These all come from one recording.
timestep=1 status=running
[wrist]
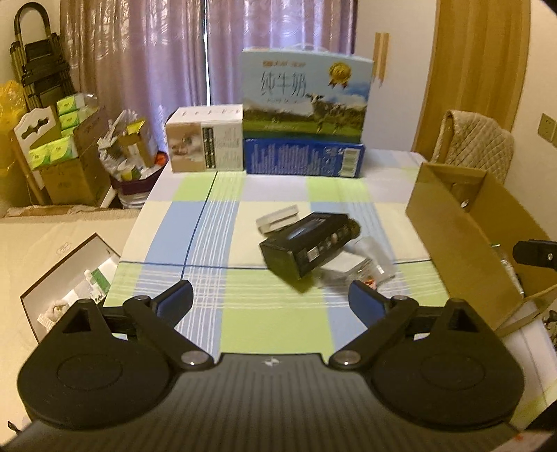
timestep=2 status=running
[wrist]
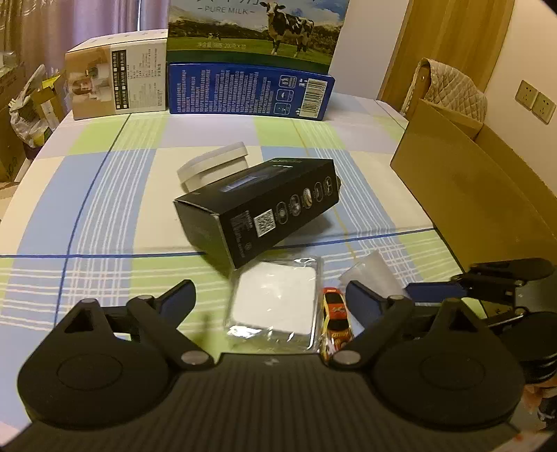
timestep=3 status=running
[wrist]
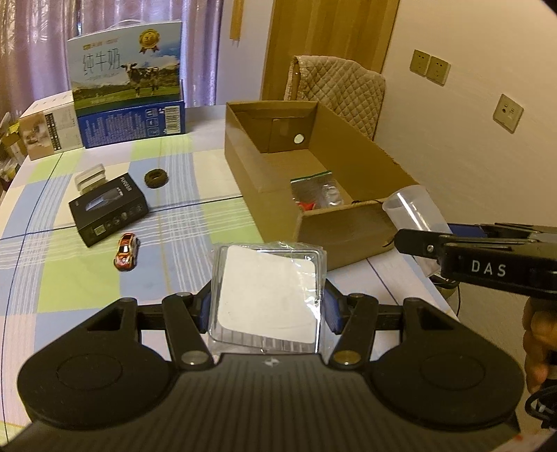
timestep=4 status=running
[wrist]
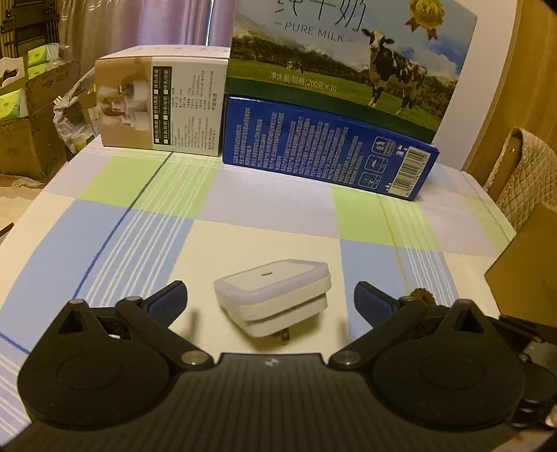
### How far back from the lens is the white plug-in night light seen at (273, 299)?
13.5 cm

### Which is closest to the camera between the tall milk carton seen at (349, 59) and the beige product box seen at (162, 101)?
the tall milk carton

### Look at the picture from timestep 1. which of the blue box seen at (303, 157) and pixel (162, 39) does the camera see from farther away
pixel (162, 39)

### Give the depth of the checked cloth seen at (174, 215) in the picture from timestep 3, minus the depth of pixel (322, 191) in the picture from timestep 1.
-15.5 cm

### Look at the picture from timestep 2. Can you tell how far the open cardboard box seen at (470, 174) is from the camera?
24.4 cm

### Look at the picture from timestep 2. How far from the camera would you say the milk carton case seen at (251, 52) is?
34.5 cm

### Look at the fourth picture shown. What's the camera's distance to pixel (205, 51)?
28.1 cm

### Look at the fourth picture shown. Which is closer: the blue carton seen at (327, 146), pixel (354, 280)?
pixel (354, 280)

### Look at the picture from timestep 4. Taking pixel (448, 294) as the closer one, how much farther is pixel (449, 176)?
23.5 cm

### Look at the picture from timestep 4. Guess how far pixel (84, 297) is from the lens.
16.0 cm

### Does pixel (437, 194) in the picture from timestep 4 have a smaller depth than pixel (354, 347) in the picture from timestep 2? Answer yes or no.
no

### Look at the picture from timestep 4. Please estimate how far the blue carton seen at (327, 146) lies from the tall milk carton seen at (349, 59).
10.9 cm

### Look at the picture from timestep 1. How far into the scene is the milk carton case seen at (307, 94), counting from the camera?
49.3 cm

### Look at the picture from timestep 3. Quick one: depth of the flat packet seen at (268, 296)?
12.8 cm

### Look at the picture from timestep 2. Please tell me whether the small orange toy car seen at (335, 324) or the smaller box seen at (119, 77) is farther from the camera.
the smaller box

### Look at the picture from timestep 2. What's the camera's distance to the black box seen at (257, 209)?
18.8 cm

